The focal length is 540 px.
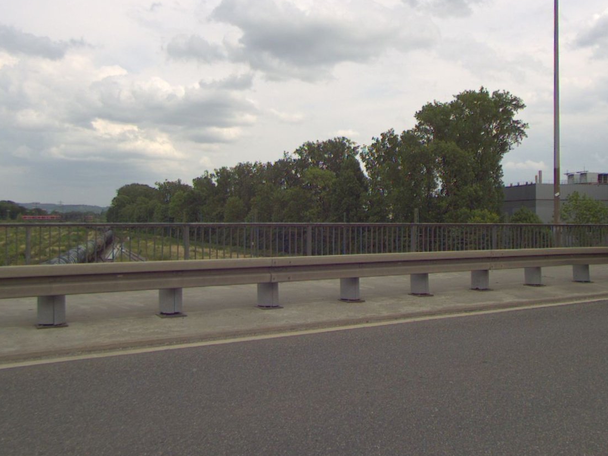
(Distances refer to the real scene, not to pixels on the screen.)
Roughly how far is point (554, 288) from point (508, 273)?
1449mm

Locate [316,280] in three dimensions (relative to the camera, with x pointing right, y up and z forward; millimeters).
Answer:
(198, -827, 9038)

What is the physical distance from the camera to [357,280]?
8.78m

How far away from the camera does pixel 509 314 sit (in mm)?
7185

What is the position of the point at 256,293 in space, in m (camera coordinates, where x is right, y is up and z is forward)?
(-0.61, -0.82, 7.08)

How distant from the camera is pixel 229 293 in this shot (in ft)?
24.3

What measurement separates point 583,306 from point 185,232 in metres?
6.32

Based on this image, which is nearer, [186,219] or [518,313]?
[518,313]

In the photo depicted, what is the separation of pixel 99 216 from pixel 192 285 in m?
1.98

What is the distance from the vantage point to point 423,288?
842 centimetres

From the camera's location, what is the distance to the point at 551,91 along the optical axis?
1457cm

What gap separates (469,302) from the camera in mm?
7736

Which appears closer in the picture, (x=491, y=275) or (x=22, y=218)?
(x=22, y=218)

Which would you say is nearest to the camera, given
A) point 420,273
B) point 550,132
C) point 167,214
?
point 420,273

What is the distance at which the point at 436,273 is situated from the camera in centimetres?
1028

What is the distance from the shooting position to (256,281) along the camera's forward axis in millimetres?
8423

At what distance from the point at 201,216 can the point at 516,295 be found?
5310 millimetres

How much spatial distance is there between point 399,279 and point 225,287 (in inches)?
127

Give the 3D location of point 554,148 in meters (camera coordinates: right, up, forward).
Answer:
(6.70, 2.04, 14.66)

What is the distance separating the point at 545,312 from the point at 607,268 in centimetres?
557

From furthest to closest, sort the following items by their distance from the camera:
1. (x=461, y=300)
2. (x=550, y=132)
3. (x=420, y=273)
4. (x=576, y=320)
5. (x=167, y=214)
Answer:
(x=550, y=132) > (x=167, y=214) > (x=420, y=273) > (x=461, y=300) > (x=576, y=320)

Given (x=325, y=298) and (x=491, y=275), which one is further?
(x=491, y=275)

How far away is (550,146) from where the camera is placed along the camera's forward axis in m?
14.7
